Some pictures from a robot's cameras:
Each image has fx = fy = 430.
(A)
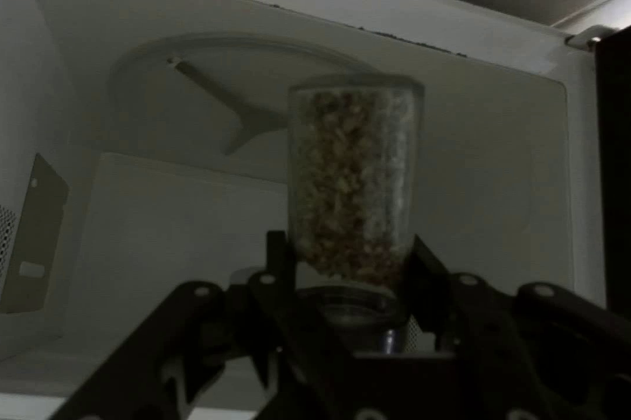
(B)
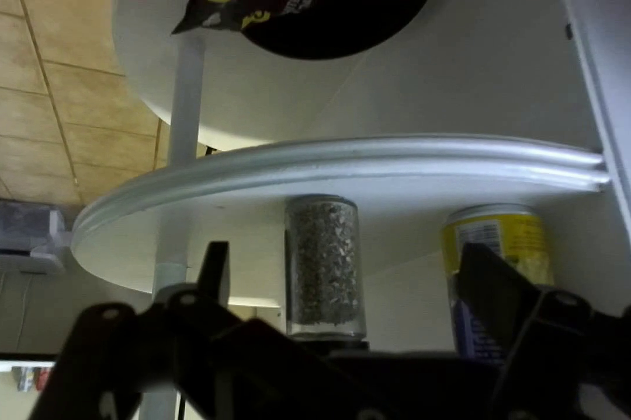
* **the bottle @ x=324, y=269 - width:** 1.6 in
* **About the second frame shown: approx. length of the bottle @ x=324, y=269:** 3.2 in
